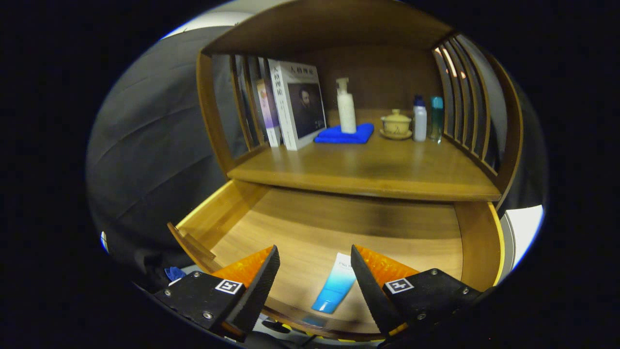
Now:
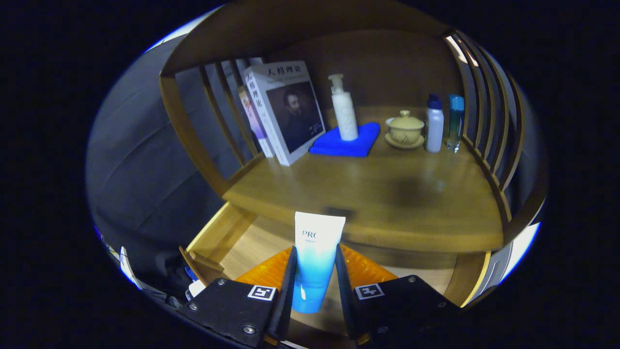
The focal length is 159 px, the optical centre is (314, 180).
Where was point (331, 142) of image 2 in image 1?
[334, 134]
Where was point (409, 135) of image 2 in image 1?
[400, 127]
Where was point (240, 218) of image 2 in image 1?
[240, 200]
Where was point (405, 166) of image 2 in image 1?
[399, 149]
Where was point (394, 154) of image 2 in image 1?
[387, 143]
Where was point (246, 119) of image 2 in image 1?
[259, 109]
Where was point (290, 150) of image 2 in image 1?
[299, 136]
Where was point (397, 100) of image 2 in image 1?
[388, 105]
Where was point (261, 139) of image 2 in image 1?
[270, 129]
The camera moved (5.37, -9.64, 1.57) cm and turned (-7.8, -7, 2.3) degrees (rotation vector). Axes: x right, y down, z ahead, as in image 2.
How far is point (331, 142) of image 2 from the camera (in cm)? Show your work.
In image 1: (334, 134)
Lens distortion: too large to triangulate
Estimated depth ~ 35.4 cm
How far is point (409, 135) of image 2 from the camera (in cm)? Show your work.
In image 1: (400, 127)
Lens distortion: too large to triangulate
Estimated depth ~ 26.6 cm
